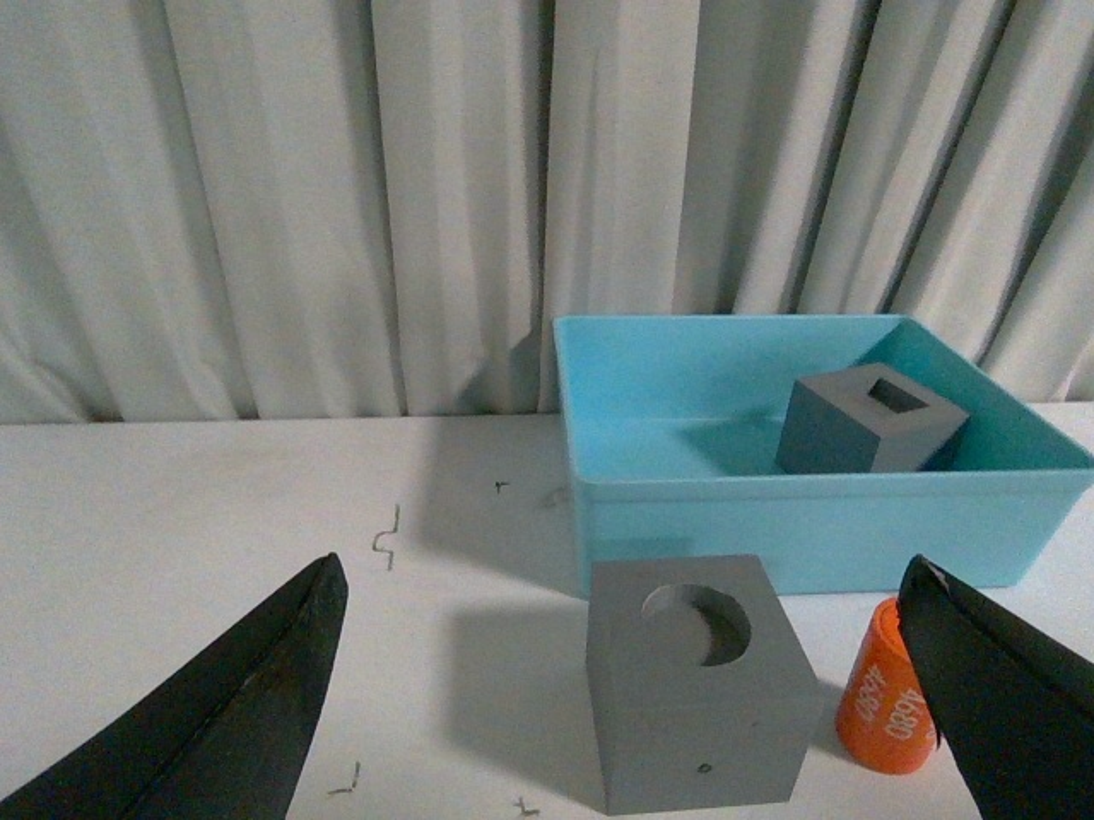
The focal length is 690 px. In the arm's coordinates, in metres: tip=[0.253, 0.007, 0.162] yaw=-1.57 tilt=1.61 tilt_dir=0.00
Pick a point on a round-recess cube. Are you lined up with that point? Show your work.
Round-recess cube: at (693, 701)
Where the gripper would land if lowered vertically: below the image
Gap right in the image: about 0.058 m
Gap up in the image: about 0.114 m
Image right, in the arm's axes = (cos(yaw), sin(yaw)) = (cos(-1.57), sin(-1.57)) = (0.001, -1.000)
Image up, in the arm's axes = (-sin(yaw), cos(yaw)) = (1.000, 0.001)
Move = gap right * image right + gap up * image up = 0.058 * (0.001, -1.000) + 0.114 * (1.000, 0.001) = (0.114, -0.058) m
Goal = tip + move = (0.253, 0.007) + (0.114, -0.058) = (0.367, -0.051) m
Distance to move = sqrt(0.114^2 + (-0.058)^2) = 0.128 m
Lined up (within 0.02 m)? 0.128 >= 0.02, so no
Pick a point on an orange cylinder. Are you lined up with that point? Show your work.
Orange cylinder: at (884, 691)
Where the gripper would land if lowered vertically: below the image
Gap right in the image: about 0.156 m
Gap up in the image: about 0.140 m
Image right, in the arm's axes = (cos(yaw), sin(yaw)) = (cos(-1.57), sin(-1.57)) = (0.001, -1.000)
Image up, in the arm's axes = (-sin(yaw), cos(yaw)) = (1.000, 0.001)
Move = gap right * image right + gap up * image up = 0.156 * (0.001, -1.000) + 0.140 * (1.000, 0.001) = (0.140, -0.156) m
Goal = tip + move = (0.253, 0.007) + (0.140, -0.156) = (0.393, -0.149) m
Distance to move = sqrt(0.140^2 + (-0.156)^2) = 0.210 m
Lined up (within 0.02 m)? 0.210 >= 0.02, so no
